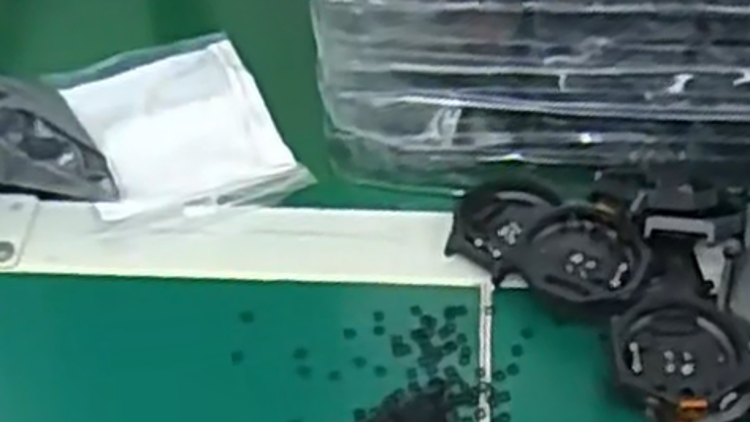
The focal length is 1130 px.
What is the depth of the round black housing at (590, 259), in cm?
44.3
